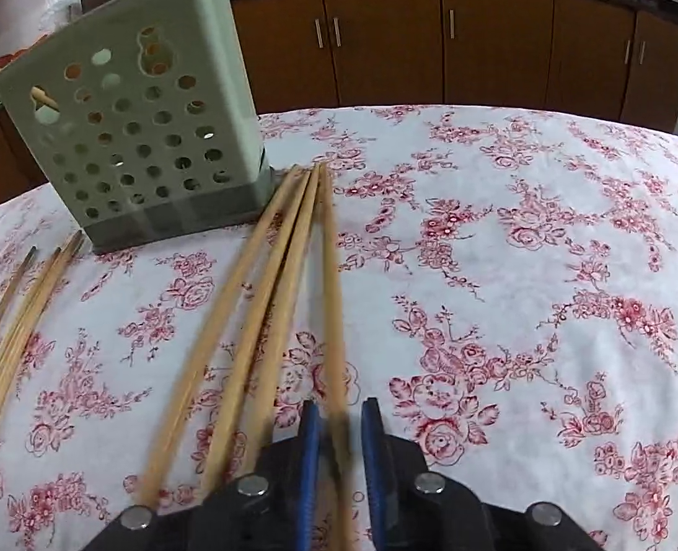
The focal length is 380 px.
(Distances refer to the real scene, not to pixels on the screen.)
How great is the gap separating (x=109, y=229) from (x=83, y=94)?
94 millimetres

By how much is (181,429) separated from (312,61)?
1309 millimetres

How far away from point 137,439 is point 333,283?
10.8 cm

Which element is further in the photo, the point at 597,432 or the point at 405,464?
the point at 597,432

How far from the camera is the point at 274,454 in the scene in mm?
90

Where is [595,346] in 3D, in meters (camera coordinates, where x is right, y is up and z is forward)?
(0.108, -0.027, 0.131)

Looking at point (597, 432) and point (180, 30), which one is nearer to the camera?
point (597, 432)

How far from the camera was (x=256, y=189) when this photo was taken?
0.20 meters

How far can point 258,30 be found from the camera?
3.503 feet

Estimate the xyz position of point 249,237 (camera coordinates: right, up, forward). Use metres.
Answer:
(-0.048, 0.021, 0.203)

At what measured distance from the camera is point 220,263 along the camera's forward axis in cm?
19.1

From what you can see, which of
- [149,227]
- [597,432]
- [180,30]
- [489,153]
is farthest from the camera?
[489,153]

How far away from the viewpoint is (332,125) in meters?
0.29

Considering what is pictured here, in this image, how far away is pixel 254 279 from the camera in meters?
0.18

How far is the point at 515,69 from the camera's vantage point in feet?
3.73

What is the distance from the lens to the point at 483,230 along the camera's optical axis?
0.19 metres

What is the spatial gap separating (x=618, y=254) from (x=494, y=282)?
0.08 meters

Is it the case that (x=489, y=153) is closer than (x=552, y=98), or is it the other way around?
(x=489, y=153)

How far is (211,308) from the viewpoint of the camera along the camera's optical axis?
0.561 feet

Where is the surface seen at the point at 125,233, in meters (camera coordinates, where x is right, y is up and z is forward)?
(-0.134, 0.029, 0.213)

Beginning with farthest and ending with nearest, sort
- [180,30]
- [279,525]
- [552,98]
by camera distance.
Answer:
[552,98] → [180,30] → [279,525]

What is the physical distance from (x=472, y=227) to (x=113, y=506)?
210 mm

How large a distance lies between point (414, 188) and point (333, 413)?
14.5 centimetres
